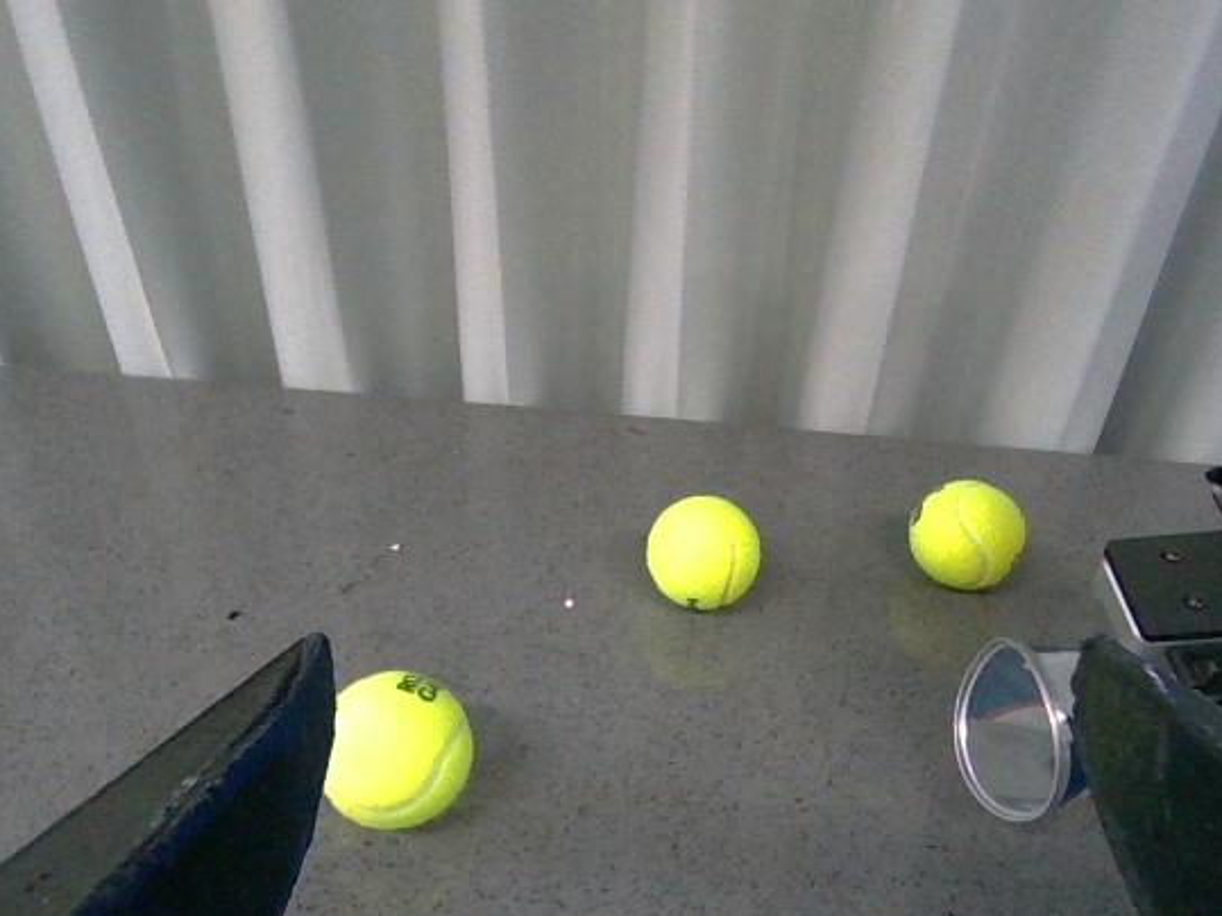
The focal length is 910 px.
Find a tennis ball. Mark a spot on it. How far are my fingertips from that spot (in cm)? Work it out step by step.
Where the fingertips would meet: at (692, 675), depth ≈ 10.2 cm
Tennis ball: at (400, 760), depth ≈ 37.5 cm
Ahead = object depth - fingertip depth = 37.5 - 10.2 = 27.3 cm
Right of the fingertips ≈ -9.8 cm
Down from the fingertips ≈ 9.3 cm
Total distance = sqrt(ahead^2 + right^2 + down^2) = sqrt(27.3^2 + (-9.8)^2 + 9.3^2) = 30.5 cm
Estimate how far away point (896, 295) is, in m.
0.690
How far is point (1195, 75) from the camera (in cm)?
57.8
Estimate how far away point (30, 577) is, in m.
0.538
